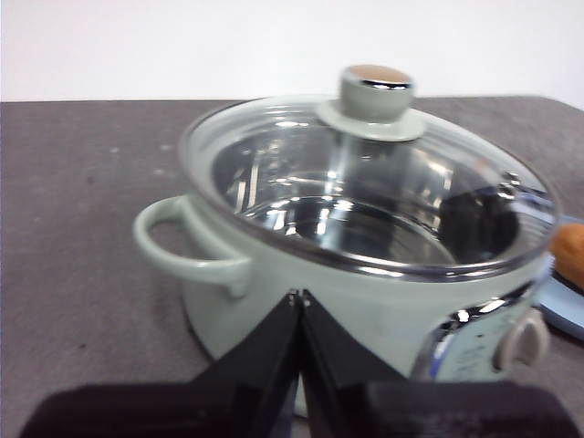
Which is at less depth: the spot at (567, 350) or the spot at (226, 237)?

spot at (226, 237)

Estimate the distance between the camera and the spot at (203, 53). Report lengths in centimetres. Digits only.

71.7

Compute the depth of the spot at (68, 256) in camera coordinates. Report lengths in centimetres. Digits only.

37.0

The spot at (526, 24) nearer to the lens than the spot at (284, 30)?

No.

How far away from the viewer does the spot at (320, 80) sit, in centimetres? Digits only.

82.7

